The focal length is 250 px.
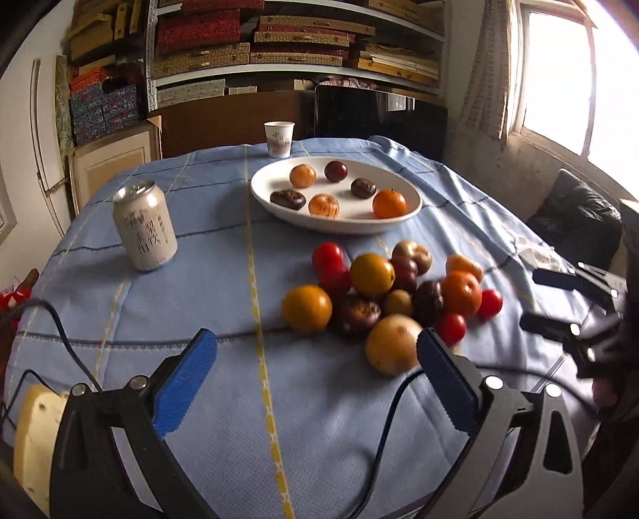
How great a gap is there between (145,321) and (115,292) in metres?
0.069

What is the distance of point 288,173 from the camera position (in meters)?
0.414

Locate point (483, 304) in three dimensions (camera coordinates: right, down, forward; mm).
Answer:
(169, 42, 204)

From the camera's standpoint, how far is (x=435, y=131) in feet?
4.475

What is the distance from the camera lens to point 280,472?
105 mm

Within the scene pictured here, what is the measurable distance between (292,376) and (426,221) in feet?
0.997

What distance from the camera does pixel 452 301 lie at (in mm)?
192

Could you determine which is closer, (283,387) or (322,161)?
(283,387)

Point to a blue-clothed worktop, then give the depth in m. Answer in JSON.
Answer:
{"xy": [224, 383], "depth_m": 0.153}

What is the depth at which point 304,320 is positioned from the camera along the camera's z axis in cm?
17.7

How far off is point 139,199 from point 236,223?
141mm

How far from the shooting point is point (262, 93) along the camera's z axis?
1.078 meters

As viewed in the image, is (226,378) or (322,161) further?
(322,161)

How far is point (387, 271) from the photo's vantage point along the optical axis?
0.193 meters

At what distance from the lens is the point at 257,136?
120.8 centimetres

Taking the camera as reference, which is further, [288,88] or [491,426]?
[288,88]

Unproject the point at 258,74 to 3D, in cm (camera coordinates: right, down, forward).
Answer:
(-33.4, -110.6, 109.8)

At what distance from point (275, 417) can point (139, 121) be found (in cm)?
151.0
